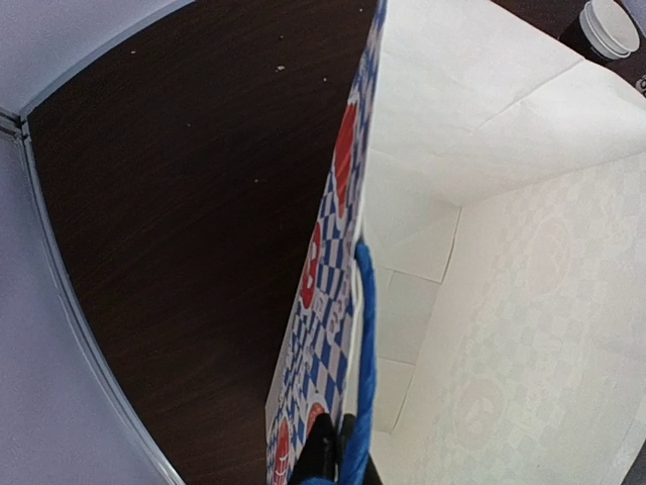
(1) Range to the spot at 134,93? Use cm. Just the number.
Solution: 35.2
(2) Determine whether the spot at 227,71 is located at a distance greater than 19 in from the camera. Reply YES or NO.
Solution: NO.
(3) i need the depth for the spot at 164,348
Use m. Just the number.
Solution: 0.351
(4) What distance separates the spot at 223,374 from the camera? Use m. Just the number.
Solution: 0.354
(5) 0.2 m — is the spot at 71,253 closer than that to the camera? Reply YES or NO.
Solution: NO.
